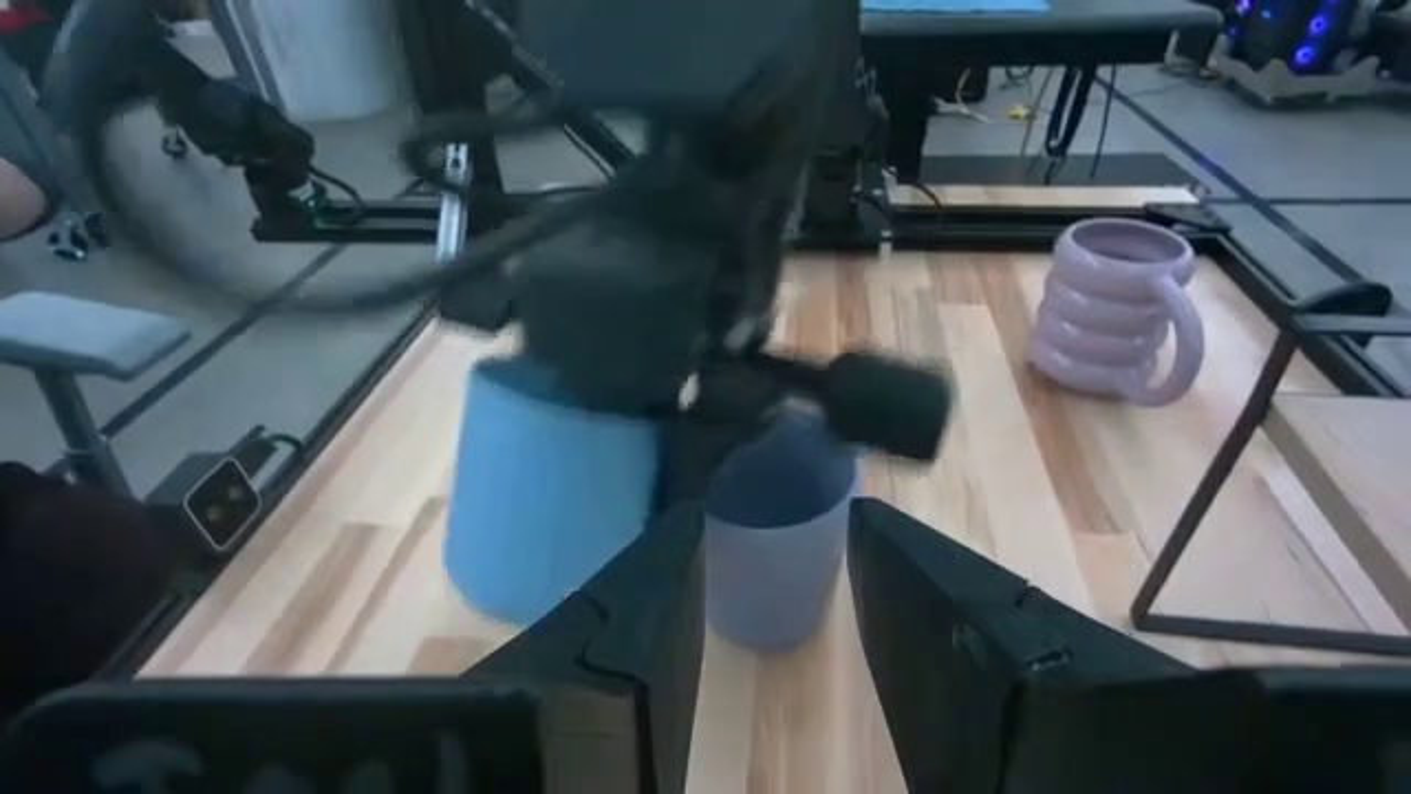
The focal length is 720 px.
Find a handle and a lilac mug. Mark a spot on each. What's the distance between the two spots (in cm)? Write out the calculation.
Handle: pixel (1149, 395), depth ≈ 47.4 cm
Lilac mug: pixel (1114, 305), depth ≈ 47.2 cm
Difference across the image ≈ 6.5 cm
Depth difference = 47.4 − 47.2 = 0.2 cm
Total distance = √(difference across the image² + depth difference²) = √(6.5² + 0.2²) = 6.5 cm
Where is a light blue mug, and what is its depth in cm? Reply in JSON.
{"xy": [556, 464], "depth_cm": 24.1}
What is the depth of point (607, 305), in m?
0.195
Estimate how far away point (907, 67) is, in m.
0.972
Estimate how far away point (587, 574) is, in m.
0.256
